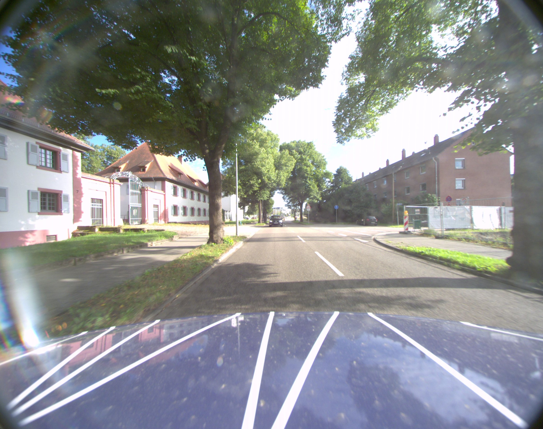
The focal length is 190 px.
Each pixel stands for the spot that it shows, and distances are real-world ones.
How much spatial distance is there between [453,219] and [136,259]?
2146cm

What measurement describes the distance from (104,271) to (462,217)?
2260 cm

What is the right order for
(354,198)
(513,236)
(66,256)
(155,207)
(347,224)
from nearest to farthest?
(513,236) < (66,256) < (155,207) < (347,224) < (354,198)

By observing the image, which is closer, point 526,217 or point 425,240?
point 526,217

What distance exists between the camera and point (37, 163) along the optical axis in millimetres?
12109

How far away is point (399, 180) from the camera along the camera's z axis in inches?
1339

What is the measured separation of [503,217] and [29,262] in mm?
29073

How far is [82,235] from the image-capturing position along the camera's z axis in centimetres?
1403

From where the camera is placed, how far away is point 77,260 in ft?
19.9

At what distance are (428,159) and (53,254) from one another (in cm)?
3728

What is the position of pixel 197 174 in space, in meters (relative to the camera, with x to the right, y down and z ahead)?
(-18.37, -10.32, 46.45)

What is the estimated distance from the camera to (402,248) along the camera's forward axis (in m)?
8.26

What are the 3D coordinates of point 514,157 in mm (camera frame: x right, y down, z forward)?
(5278, -1278, 4156)

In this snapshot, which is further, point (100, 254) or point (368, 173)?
point (368, 173)

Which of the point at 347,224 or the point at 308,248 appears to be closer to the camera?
the point at 308,248

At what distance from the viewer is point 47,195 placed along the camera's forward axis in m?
14.1

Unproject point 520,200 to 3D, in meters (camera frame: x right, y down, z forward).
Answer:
(5.36, -0.34, 4.12)

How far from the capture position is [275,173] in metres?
33.3

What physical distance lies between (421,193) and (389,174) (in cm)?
929

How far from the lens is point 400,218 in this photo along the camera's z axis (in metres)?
25.7

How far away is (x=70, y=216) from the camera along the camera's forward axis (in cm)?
1401

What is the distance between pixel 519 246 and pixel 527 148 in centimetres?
207

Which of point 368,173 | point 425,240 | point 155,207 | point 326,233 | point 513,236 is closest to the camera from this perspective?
point 513,236
